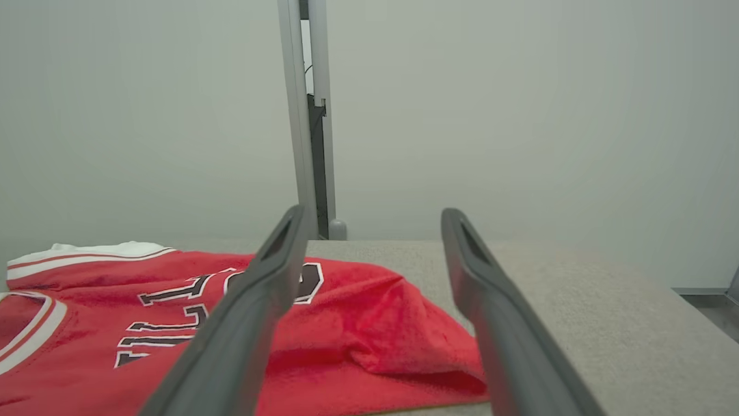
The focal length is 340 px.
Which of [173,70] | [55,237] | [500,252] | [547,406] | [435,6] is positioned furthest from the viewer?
[55,237]

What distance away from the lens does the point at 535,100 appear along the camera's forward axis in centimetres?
61.6

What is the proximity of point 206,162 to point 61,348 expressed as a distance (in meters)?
0.50

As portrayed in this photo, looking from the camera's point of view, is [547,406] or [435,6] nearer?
[547,406]

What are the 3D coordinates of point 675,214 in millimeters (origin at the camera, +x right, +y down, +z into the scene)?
(667, 15, 691)

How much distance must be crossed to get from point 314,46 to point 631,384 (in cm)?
63.0

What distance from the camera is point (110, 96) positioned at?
2.095ft

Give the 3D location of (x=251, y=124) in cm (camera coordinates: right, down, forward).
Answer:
(-22.8, -16.2, 65.4)

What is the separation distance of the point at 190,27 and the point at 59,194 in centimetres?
48.2

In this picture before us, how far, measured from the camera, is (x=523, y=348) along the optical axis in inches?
2.57

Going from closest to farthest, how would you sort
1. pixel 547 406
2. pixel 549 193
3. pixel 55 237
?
pixel 547 406
pixel 549 193
pixel 55 237

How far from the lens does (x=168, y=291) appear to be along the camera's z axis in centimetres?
28.2

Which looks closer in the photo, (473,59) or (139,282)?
(139,282)

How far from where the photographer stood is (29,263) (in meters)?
0.31

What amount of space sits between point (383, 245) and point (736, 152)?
0.78 metres

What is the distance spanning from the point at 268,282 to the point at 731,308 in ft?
3.64

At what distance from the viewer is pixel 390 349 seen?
0.23m

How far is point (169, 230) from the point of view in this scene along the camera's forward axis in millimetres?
750

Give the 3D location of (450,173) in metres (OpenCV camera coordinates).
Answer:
(0.168, -0.071, 0.684)

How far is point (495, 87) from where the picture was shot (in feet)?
2.00

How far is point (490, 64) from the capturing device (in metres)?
0.60

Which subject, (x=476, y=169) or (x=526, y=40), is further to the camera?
(x=476, y=169)

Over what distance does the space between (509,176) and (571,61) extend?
237mm
